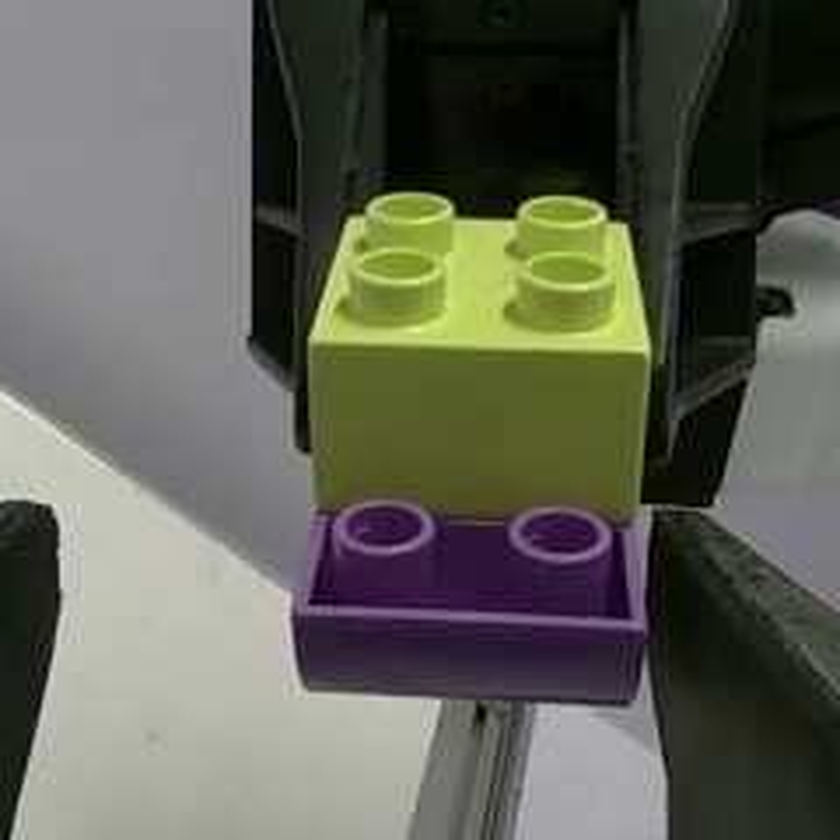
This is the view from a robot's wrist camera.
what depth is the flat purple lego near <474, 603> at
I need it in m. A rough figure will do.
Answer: 0.13 meters
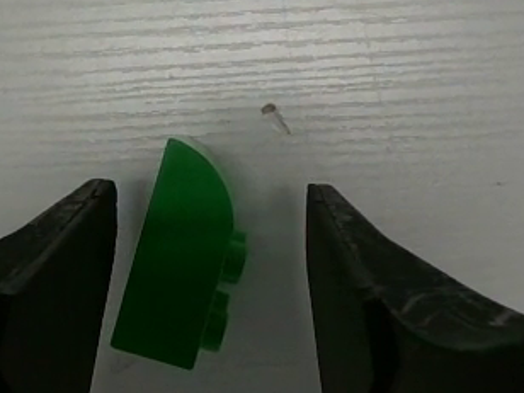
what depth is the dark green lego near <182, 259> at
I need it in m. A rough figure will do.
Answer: 0.15 meters
